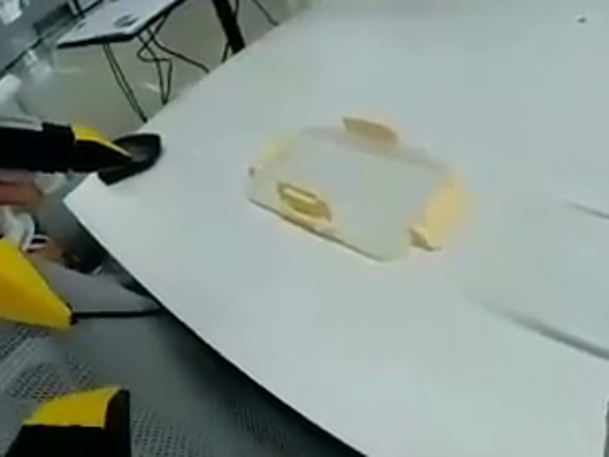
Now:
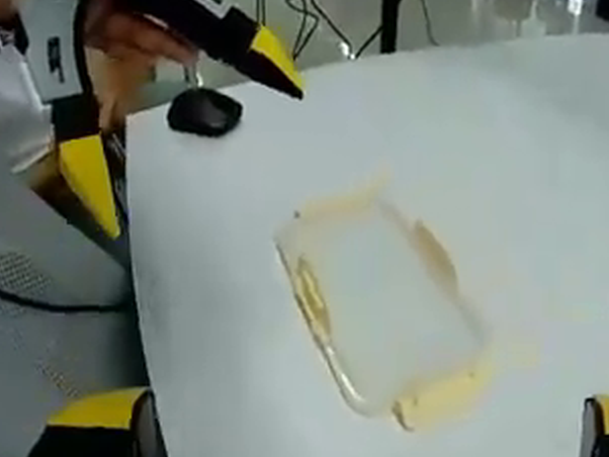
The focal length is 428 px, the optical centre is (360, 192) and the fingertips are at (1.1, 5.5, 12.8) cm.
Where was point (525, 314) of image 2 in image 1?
[464, 138]
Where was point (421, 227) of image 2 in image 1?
[351, 121]
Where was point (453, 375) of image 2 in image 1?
[438, 193]
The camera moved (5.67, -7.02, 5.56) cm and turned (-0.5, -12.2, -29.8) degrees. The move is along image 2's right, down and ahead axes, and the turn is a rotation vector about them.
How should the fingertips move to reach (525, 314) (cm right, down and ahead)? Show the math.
Match in image 1: (464, 138)
Lens distortion: too large to triangulate
Estimated depth: about 29.3 cm
Right of the camera: about 12.3 cm
Down from the camera: about 9.1 cm
From the fingertips = (right, down, depth) - fingertips = (12.3, 9.1, 29.3) - (1.1, 5.5, 12.8) = (11.2, 3.6, 16.5) cm
If I closed now, would that point be between the fingertips? no
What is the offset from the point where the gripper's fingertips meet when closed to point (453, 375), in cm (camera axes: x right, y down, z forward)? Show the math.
Match in image 1: (438, 193)
Lens distortion: too large to triangulate
Estimated depth: about 25.7 cm
Right of the camera: about 6.1 cm
Down from the camera: about 12.0 cm
From the fingertips = (right, down, depth) - fingertips = (6.1, 12.0, 25.7) - (1.1, 5.5, 12.8) = (5.0, 6.5, 12.9) cm
If I closed now, would that point be between the fingertips? no
